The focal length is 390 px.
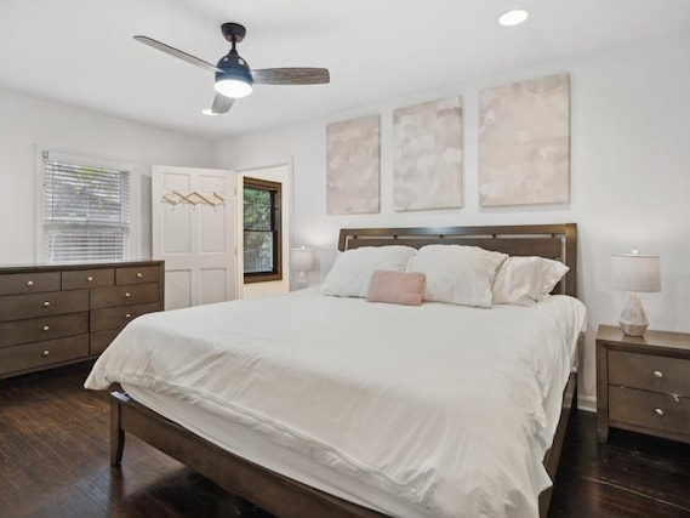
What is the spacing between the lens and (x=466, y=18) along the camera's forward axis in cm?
239

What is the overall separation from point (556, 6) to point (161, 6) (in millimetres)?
2281

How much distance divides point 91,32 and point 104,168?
2.01 metres

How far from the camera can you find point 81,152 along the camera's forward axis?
4.01 metres

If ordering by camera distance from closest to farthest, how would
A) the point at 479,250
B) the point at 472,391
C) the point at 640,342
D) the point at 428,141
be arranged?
the point at 472,391, the point at 640,342, the point at 479,250, the point at 428,141

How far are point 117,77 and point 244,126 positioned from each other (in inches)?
63.1

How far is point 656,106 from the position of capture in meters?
2.63

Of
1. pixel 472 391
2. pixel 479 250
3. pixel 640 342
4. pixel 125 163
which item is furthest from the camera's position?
pixel 125 163

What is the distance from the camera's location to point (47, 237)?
3.82m

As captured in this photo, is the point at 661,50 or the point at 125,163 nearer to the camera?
the point at 661,50

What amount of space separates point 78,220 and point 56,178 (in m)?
0.44

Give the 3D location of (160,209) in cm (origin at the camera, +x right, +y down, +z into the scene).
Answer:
(-213, -58, 449)

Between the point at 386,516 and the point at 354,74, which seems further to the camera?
the point at 354,74

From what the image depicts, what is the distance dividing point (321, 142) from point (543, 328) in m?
3.06

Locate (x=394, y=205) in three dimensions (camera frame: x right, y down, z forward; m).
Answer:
(0.47, -0.51, 3.71)

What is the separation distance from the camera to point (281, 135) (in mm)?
4552

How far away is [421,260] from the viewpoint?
9.61 feet

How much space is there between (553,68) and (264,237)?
14.9 ft

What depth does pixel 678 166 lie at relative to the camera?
8.43ft

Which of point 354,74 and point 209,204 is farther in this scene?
point 209,204

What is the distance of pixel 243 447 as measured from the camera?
1.51m

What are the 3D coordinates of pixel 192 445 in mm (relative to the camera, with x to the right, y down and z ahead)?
(-660, 806, 1675)

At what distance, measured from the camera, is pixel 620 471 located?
2.08 m
